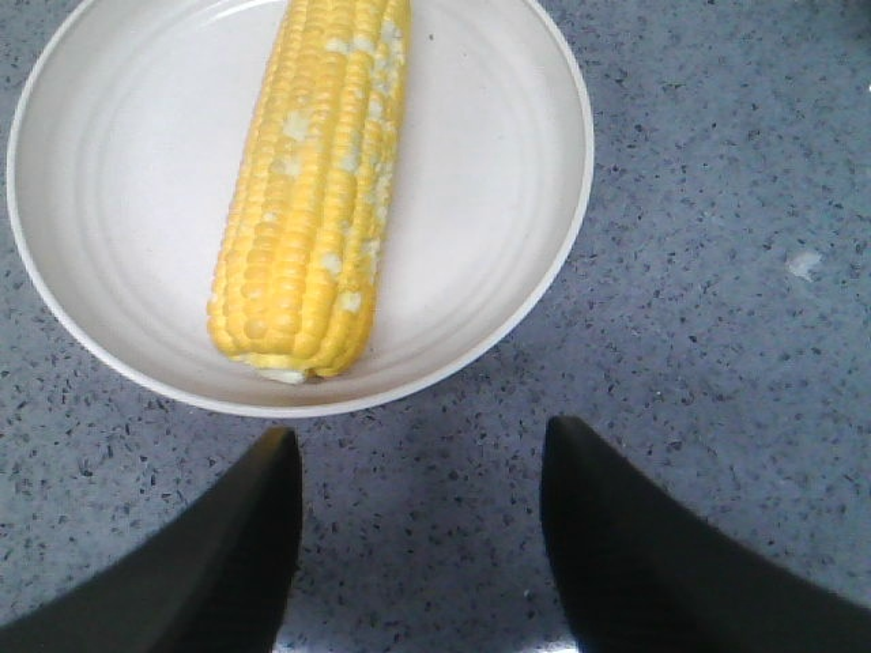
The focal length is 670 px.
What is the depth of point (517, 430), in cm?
21.6
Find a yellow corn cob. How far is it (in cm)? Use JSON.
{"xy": [291, 305], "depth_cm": 17.9}
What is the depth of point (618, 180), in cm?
24.9
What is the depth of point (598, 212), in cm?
24.3
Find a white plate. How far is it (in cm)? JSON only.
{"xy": [138, 101], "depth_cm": 25.0}
